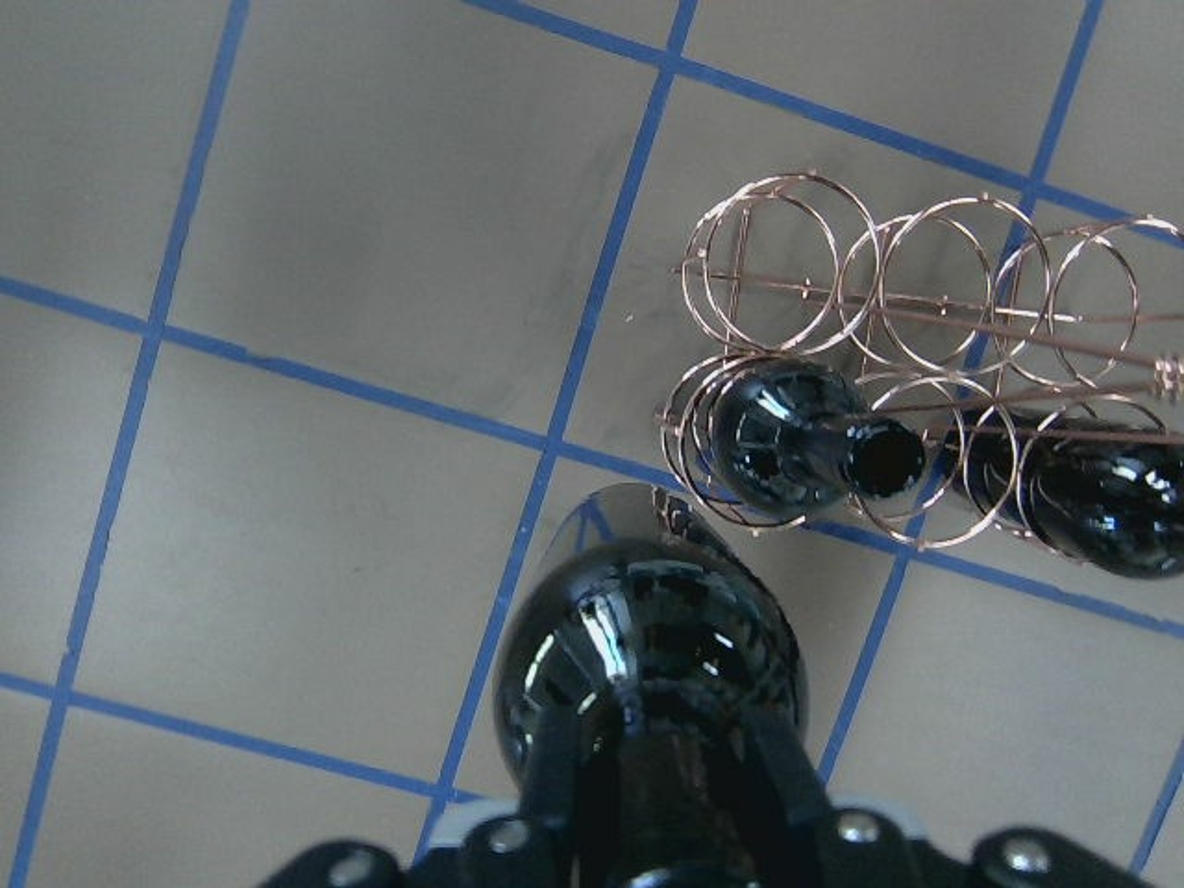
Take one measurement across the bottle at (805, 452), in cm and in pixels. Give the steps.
True size: about 6.6 cm
Opposite edges: (760, 511), (855, 390)
Size in pixels = sqrt((855 - 760)^2 + (511 - 390)^2) = 154 px
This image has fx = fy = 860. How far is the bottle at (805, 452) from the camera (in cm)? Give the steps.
Distance from the camera = focal length * true size / size in pixels = 860 * 6.6 / 154 = 36.9 cm
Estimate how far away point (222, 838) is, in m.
0.55
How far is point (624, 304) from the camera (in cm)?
52.0
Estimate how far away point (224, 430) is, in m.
0.52
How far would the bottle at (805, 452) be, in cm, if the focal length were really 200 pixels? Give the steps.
Distance from the camera = focal length * true size / size in pixels = 200 * 6.6 / 154 = 8.6 cm
